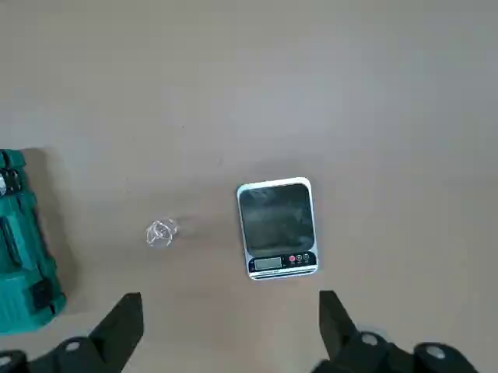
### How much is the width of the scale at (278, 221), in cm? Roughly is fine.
Roughly 14 centimetres.

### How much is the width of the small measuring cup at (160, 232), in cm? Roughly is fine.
Roughly 6 centimetres.

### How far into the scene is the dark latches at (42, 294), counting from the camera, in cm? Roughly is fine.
Roughly 58 centimetres.

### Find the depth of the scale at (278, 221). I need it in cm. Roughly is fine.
Roughly 60 centimetres.

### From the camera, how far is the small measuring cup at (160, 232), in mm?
Roughly 622 millimetres.

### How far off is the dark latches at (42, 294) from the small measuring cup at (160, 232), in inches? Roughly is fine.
Roughly 10 inches.

